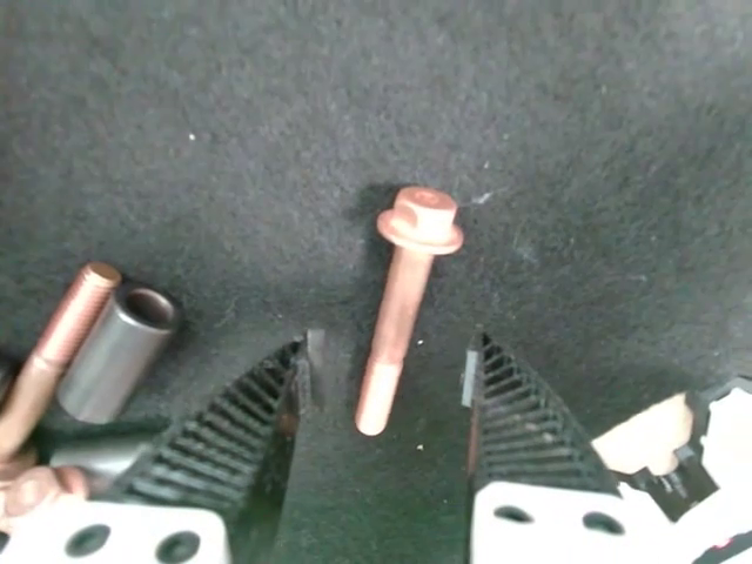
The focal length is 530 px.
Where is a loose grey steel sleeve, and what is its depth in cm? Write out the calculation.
Location: (119, 354)
Opposite edges: (79, 420), (157, 291)
Size in pixels = √((157 - 79)² + (420 - 291)²) = 151 px
True size ≈ 4.1 cm
Distance from the camera = focal length × true size / size in pixels = 530 × 4.1 / 151 = 14.4 cm
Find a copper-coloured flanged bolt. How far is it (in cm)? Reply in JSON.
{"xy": [405, 295], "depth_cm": 13.8}
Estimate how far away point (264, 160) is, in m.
0.133
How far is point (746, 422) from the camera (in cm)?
15.8
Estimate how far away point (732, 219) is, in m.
0.142
